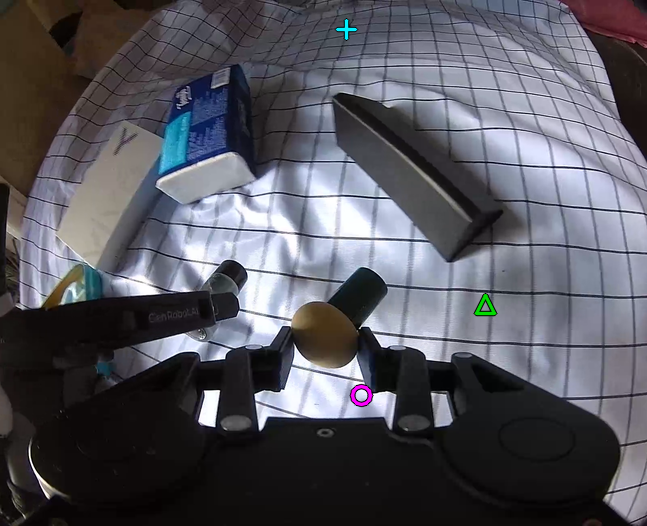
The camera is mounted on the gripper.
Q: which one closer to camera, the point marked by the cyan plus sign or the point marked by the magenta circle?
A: point marked by the magenta circle
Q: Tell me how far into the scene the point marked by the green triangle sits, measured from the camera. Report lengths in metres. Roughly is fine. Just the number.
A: 0.21
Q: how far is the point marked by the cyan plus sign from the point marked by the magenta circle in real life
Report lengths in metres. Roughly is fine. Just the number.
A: 0.52
